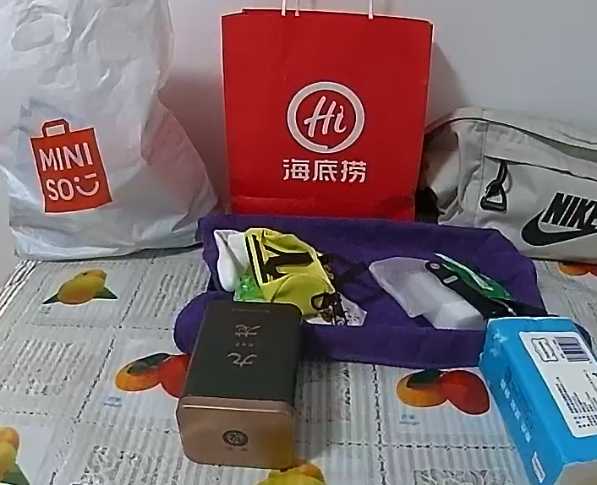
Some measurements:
Relative to the camera, pixel x=117, y=356 sits at a depth of 452mm.
Relative to the camera, pixel x=319, y=450 sits at a depth of 369mm.
Relative to the camera, pixel x=344, y=79 sits at a depth of 557mm.
Relative to the camera, pixel x=232, y=199 sits at a depth of 643mm.
Relative to the camera, pixel x=583, y=378 sits at a depth of 359mm.
